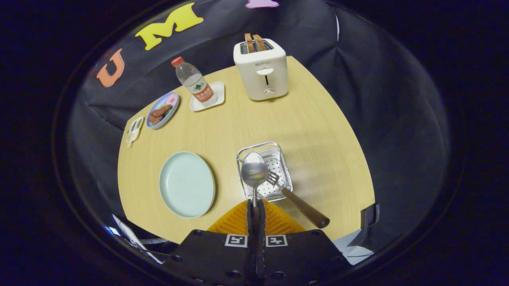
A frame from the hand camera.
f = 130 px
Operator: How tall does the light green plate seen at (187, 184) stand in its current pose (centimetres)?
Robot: 1.8 centimeters.
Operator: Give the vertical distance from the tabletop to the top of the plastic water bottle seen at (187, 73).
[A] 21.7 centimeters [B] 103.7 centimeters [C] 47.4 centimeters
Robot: A
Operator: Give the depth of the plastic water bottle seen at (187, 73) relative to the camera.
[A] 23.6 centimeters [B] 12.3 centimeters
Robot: A
